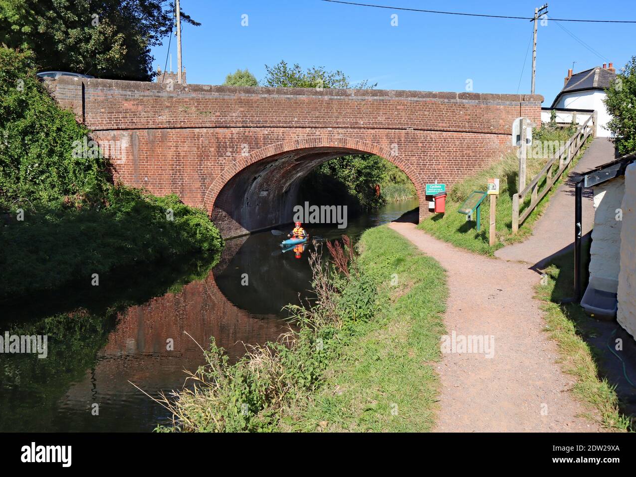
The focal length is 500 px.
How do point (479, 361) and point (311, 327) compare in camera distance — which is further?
point (311, 327)

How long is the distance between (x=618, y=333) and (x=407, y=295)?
3.18 m

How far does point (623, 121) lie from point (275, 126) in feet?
32.9

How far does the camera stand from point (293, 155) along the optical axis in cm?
1929

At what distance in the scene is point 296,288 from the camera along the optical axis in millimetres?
12432

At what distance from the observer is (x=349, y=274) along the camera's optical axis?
9544mm

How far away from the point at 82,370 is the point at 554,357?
642cm

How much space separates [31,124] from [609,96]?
15.5 metres

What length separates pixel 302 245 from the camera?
1882 cm

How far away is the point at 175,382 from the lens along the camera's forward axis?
680cm

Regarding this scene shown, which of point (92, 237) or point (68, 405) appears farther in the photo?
point (92, 237)

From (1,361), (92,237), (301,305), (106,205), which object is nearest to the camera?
(1,361)

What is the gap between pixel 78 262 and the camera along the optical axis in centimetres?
1233

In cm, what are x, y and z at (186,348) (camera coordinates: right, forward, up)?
(-216, 822, -180)

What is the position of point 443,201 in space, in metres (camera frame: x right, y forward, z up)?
(4.11, 16.37, 1.22)

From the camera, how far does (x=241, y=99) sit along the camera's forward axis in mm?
16574

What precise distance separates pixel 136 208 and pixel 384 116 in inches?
340

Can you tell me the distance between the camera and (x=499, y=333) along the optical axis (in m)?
6.03

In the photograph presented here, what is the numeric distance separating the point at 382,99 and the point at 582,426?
14205mm

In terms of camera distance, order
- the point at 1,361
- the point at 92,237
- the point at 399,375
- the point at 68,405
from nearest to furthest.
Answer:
the point at 399,375 → the point at 68,405 → the point at 1,361 → the point at 92,237

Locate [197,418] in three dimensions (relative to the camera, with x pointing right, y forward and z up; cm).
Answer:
(-118, 489, -177)
